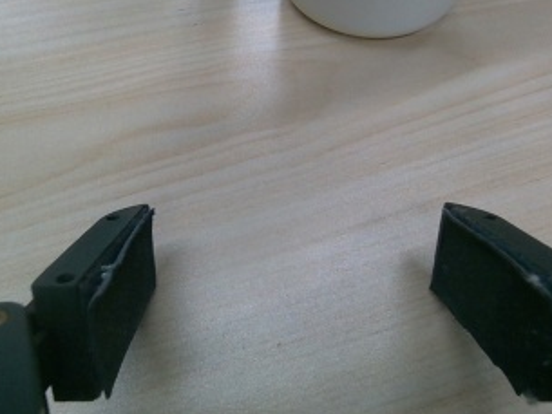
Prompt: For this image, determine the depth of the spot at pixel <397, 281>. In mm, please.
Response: Close to 108 millimetres.

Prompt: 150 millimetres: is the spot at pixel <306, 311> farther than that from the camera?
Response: No

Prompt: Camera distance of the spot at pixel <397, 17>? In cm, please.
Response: Its depth is about 14.0 centimetres.

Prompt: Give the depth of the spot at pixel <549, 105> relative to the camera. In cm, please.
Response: I'd estimate 14.0 centimetres.

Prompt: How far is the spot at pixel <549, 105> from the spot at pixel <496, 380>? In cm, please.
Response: Just about 9.7 centimetres.

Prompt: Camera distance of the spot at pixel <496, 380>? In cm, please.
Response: Looks like 9.8 centimetres.

